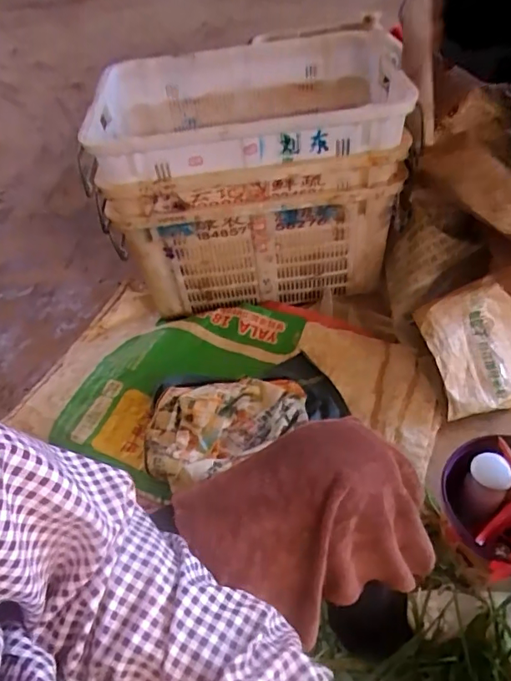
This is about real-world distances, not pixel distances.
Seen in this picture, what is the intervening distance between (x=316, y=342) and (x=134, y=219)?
0.51 meters

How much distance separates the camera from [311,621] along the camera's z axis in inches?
18.34

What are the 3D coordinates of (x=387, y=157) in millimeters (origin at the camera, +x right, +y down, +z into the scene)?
(274, -380, 1048)

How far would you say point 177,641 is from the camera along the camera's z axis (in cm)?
32.5

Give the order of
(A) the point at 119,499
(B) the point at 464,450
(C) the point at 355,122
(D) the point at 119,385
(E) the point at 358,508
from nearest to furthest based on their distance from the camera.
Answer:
1. (A) the point at 119,499
2. (E) the point at 358,508
3. (B) the point at 464,450
4. (C) the point at 355,122
5. (D) the point at 119,385

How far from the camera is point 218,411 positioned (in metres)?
1.00

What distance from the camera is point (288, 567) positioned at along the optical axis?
46.1 cm

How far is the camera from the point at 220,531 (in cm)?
46.2

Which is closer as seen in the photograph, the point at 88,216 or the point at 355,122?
the point at 355,122

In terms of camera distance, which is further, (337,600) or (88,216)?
(88,216)

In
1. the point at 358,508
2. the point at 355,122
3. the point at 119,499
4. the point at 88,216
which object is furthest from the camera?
the point at 88,216

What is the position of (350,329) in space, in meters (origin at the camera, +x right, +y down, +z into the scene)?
(0.237, -0.028, 1.267)

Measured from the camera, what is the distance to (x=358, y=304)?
138.6 centimetres

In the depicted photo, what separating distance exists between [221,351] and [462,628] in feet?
2.46

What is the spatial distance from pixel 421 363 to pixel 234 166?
613mm

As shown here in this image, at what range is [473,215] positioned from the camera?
1.17 metres

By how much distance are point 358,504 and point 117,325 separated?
3.169ft

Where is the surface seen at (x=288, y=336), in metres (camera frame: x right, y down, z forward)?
(0.082, -0.009, 1.264)

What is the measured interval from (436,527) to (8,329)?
120.9 centimetres

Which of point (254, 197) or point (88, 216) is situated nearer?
point (254, 197)

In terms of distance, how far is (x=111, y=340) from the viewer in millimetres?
1262

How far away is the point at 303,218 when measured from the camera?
3.697 feet

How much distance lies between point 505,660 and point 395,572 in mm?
398
